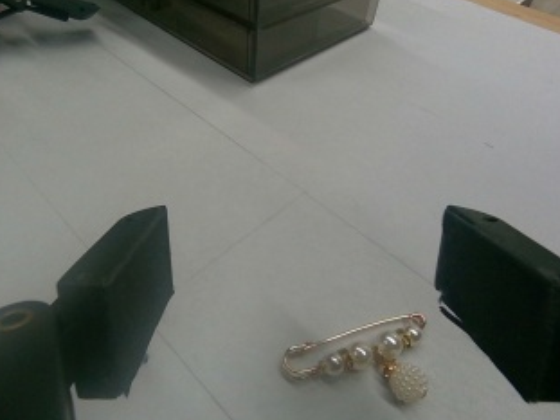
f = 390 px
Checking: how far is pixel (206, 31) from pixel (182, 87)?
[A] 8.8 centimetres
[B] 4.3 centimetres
[B]
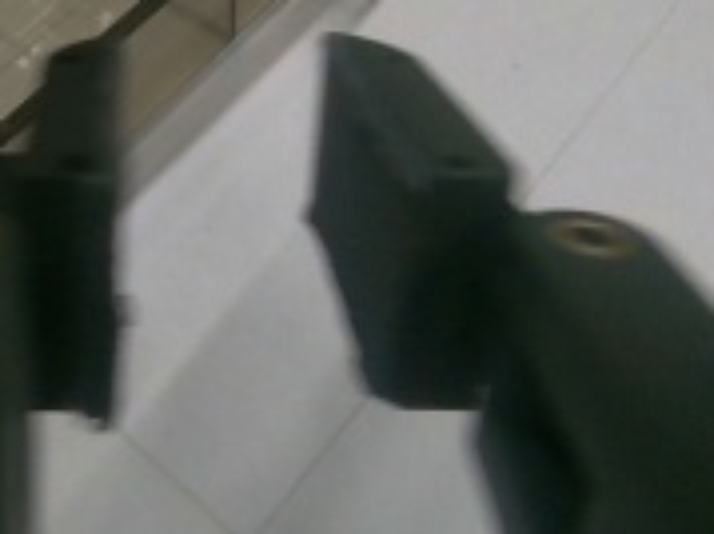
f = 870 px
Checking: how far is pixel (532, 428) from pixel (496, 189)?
2.1 centimetres
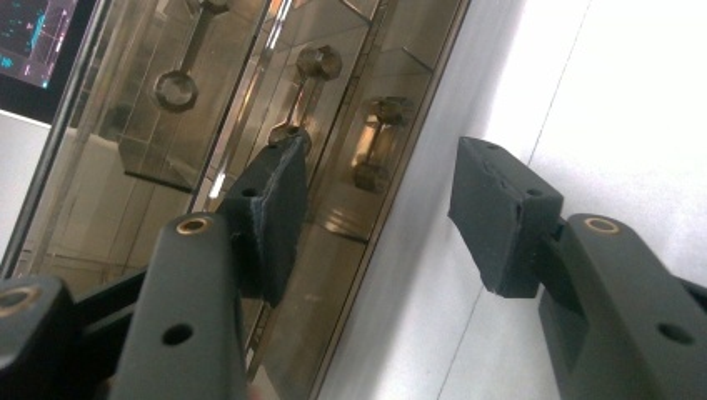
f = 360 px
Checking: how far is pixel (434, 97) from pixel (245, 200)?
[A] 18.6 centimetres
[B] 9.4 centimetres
[B]
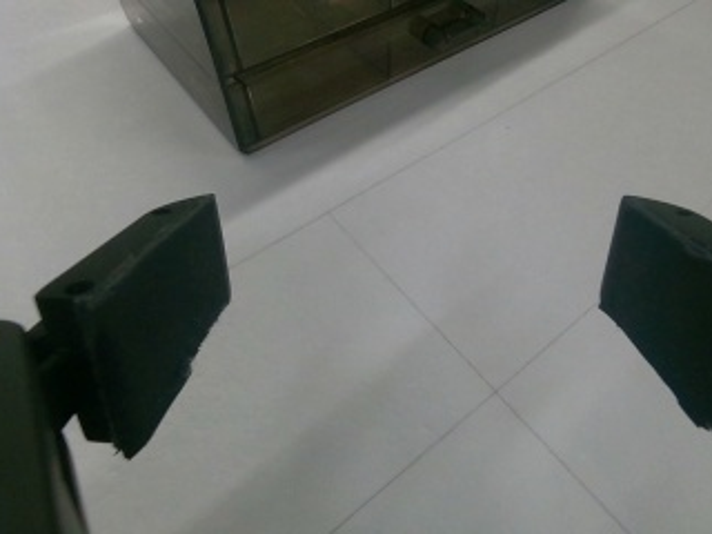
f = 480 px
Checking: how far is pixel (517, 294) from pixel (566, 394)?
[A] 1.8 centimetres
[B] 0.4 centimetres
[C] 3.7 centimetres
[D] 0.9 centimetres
[C]
